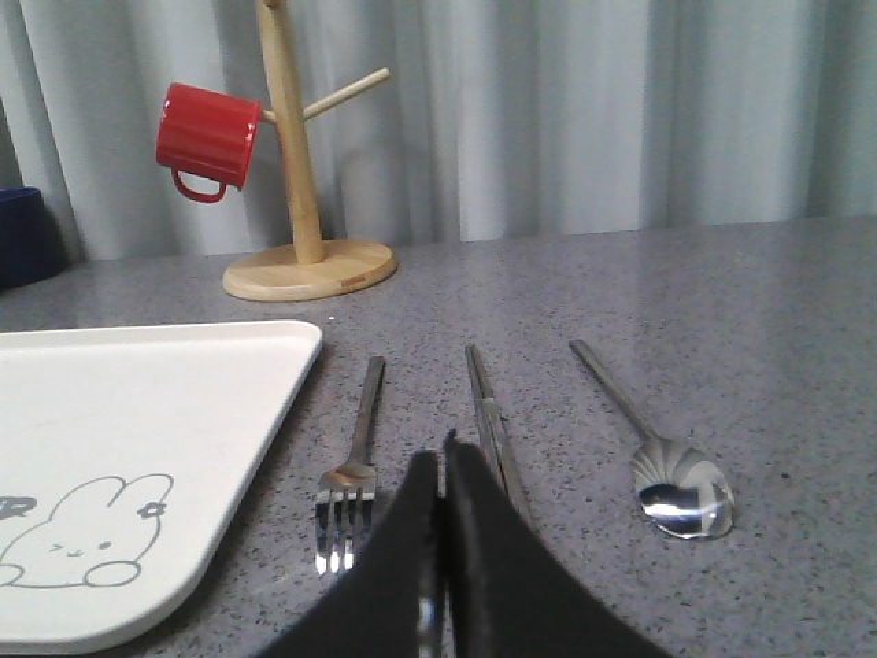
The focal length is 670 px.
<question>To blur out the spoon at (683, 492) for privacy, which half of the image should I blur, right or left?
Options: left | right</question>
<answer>right</answer>
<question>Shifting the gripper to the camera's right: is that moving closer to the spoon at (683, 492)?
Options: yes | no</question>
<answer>yes</answer>
